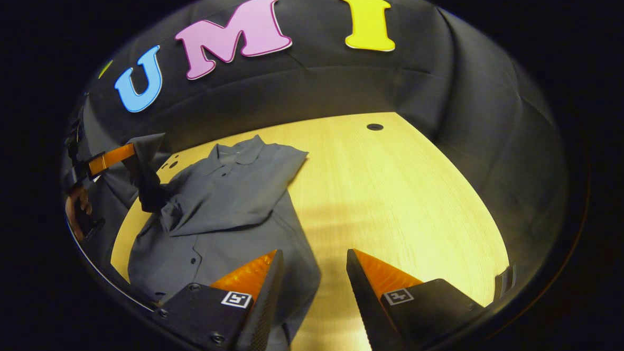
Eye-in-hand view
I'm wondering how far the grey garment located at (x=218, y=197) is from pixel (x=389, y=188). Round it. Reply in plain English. Straight-line distance, pixel (x=389, y=188) to the grey garment located at (x=218, y=197): 37 centimetres.
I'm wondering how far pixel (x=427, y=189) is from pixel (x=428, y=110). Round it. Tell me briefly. Straight-line distance, pixel (x=428, y=110) to pixel (x=427, y=189): 45 centimetres.
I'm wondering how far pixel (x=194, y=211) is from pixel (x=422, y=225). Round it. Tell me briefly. Straight-line distance, pixel (x=422, y=225) to pixel (x=194, y=211): 47 centimetres.
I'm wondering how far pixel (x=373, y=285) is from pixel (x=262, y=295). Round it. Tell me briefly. Straight-line distance, pixel (x=262, y=295) to pixel (x=373, y=285): 7 centimetres.
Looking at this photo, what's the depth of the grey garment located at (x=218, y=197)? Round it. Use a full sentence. From the lens, the grey garment located at (x=218, y=197) is about 34 centimetres away.
